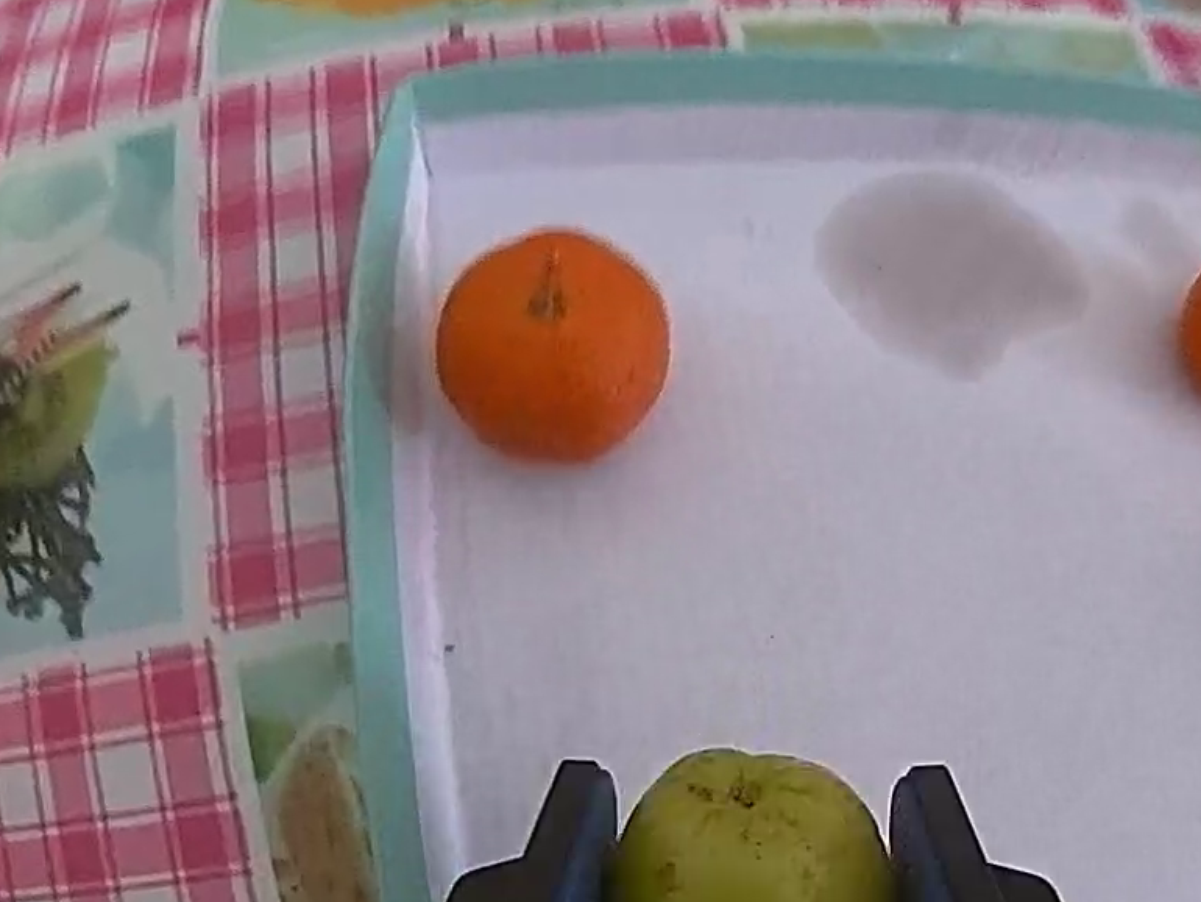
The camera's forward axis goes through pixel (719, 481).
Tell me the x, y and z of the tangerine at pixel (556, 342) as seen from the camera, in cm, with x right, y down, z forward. (-2.8, -2.9, 14.3)
